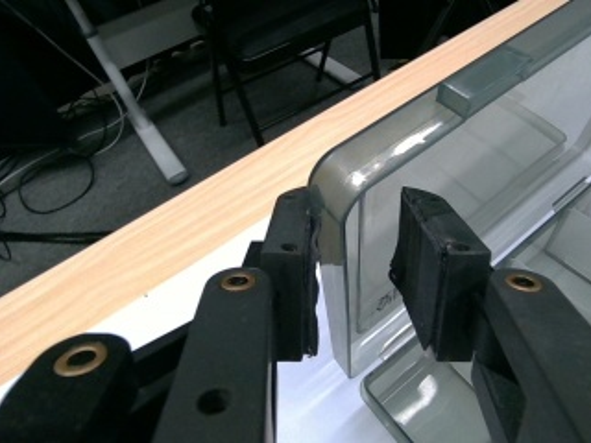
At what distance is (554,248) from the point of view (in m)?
0.23

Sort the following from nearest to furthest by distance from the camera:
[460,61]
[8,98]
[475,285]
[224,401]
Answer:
1. [224,401]
2. [475,285]
3. [460,61]
4. [8,98]

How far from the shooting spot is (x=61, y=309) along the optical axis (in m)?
0.32

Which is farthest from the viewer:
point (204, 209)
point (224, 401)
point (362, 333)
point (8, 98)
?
point (8, 98)

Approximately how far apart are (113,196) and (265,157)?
1.19 meters

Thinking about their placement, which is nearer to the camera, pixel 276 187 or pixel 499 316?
pixel 499 316

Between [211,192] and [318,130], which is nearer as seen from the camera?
[211,192]

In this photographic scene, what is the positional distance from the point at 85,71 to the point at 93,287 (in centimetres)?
152.1

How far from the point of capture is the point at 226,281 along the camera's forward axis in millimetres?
75

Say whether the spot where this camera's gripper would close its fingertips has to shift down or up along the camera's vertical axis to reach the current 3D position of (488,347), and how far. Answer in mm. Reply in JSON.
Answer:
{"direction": "down", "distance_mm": 22}

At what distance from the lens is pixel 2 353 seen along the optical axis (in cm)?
30.0

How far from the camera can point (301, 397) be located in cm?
21.4

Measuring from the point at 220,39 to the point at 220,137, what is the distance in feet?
1.70

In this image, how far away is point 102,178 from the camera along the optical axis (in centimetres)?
149.1

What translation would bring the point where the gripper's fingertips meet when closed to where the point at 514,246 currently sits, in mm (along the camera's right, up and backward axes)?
(97, -11, -94)

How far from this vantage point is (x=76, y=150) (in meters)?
1.60

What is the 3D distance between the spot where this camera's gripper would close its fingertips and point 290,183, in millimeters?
247

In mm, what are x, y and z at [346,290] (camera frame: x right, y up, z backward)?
(15, -20, -115)

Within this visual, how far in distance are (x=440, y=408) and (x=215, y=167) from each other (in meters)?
1.30

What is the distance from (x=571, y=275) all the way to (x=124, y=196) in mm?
1396

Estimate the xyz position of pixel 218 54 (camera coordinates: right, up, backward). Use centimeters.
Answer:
(-20.3, 44.8, -109.3)

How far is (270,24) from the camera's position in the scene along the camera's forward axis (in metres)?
1.03

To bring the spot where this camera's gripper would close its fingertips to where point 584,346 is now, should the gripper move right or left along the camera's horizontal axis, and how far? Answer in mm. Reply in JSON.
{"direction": "right", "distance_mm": 22}

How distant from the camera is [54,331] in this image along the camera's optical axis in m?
0.30

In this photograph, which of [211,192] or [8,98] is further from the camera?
[8,98]

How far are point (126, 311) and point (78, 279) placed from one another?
8.2 cm

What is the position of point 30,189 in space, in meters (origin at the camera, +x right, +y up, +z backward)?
(-0.948, 0.116, -1.521)
